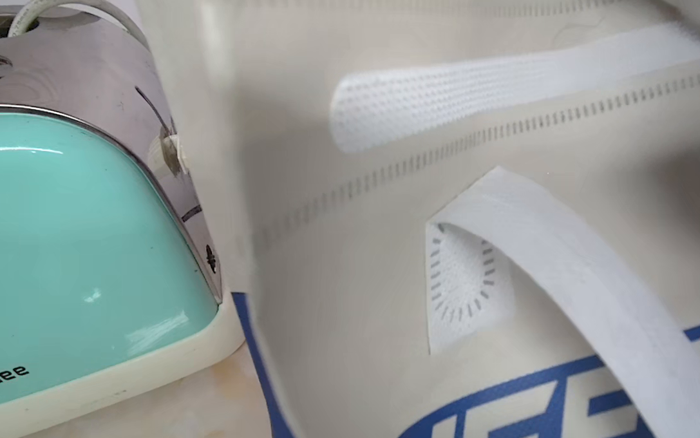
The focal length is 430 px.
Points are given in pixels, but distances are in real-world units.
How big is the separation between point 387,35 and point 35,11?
0.299m

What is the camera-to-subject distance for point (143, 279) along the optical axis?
254 mm

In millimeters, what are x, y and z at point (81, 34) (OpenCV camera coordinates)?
(-156, -100, 282)

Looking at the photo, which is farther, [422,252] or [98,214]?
[98,214]

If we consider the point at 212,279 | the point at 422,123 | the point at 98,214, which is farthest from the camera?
the point at 212,279

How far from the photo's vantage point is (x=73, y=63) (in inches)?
9.92

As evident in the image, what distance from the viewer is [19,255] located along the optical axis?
0.741 feet

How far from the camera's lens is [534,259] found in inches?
3.08

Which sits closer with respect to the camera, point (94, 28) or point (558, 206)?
point (558, 206)

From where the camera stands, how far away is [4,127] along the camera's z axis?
0.671 feet

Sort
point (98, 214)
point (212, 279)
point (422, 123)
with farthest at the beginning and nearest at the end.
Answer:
1. point (212, 279)
2. point (98, 214)
3. point (422, 123)

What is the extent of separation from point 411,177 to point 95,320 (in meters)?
0.245

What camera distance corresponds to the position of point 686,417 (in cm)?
7.7

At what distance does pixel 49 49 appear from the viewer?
0.255m

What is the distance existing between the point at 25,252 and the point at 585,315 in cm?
24.9

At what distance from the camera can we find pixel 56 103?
0.720ft

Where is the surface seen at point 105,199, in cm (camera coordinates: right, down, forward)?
(-11.7, -0.8, 22.4)

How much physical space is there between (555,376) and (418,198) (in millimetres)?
47

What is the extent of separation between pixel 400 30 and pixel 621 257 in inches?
2.44

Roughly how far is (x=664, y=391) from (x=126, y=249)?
0.243m

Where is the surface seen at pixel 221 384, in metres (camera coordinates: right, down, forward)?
(-0.087, 0.109, 0.304)

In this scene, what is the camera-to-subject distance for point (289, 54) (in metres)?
0.065
